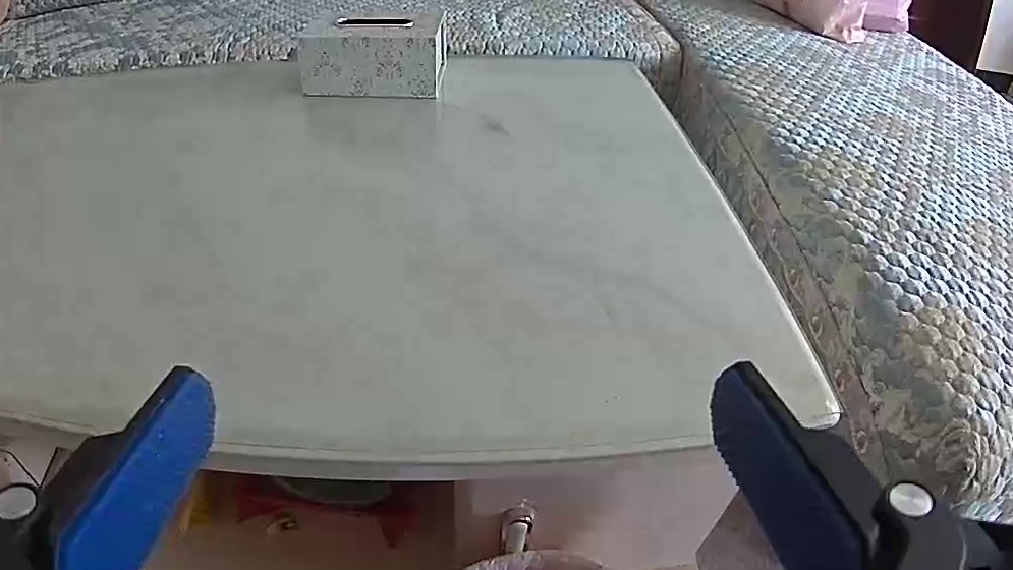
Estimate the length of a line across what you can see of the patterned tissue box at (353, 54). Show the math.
Physical span ≈ 19.5 cm
Opposite edges: (298, 54), (444, 54)
Apparent span = 444 − 298 = 146 px
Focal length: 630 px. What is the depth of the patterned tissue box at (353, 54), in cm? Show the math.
Depth = focal length × physical span ÷ apparent span = 630 × 19.5 ÷ 146 = 84.1 cm
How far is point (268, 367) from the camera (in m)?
0.436
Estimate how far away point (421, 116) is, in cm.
78.2
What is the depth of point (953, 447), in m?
0.403
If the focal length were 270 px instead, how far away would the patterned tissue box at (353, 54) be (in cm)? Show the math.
Depth = focal length × physical span ÷ apparent span = 270 × 19.5 ÷ 146 = 36.1 cm
